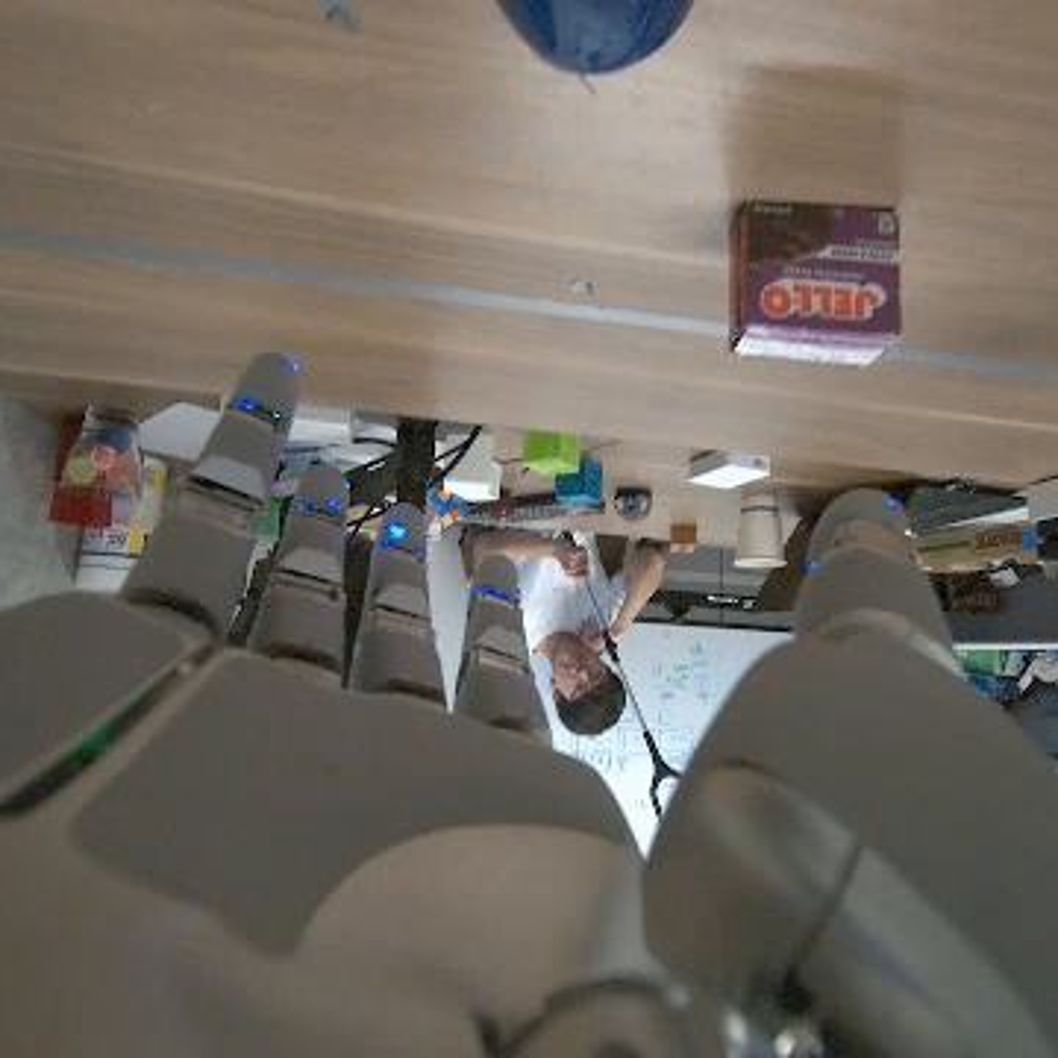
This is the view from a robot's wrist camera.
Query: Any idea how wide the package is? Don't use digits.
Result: Nine centimetres.
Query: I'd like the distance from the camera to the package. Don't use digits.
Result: Thirty-six centimetres.
